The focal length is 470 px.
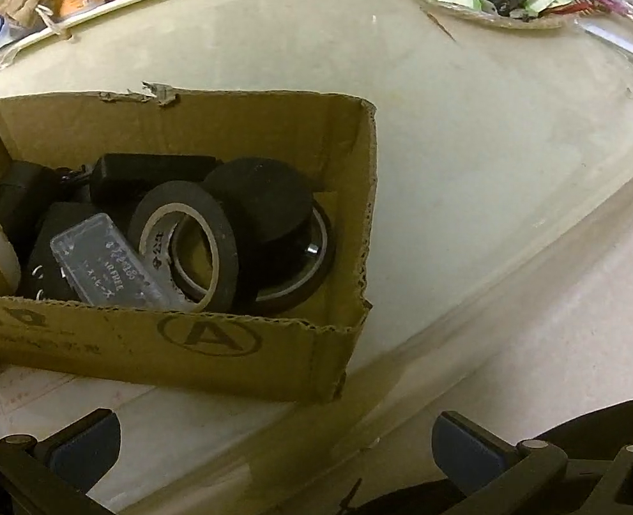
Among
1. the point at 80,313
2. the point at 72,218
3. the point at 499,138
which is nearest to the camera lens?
the point at 80,313

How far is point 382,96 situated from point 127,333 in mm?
281

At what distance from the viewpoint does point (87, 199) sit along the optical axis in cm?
24.7

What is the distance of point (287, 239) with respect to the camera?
0.731 ft

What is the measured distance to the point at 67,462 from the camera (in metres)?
0.09

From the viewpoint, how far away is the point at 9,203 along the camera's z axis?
225mm

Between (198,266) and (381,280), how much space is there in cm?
10.2

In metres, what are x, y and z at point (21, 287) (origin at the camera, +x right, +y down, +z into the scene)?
(-0.146, 0.012, 0.206)

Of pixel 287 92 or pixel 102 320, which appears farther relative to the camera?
pixel 287 92

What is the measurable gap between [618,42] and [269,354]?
1.938ft

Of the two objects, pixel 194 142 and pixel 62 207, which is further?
pixel 194 142

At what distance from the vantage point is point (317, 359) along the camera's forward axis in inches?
6.79

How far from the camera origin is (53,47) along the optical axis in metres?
0.40

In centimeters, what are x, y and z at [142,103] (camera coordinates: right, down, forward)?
(-9.2, -8.5, 23.9)

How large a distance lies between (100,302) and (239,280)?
2.52 inches

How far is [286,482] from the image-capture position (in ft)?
0.78

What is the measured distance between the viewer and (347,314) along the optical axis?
17.5cm

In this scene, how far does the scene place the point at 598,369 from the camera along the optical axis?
35.5 centimetres

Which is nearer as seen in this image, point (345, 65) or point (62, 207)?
point (62, 207)

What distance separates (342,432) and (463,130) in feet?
0.79

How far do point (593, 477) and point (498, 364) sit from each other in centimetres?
27.0

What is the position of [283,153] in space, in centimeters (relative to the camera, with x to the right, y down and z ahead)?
(-1.8, -5.8, 26.5)

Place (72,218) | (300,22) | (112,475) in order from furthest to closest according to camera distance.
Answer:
(300,22) > (72,218) > (112,475)
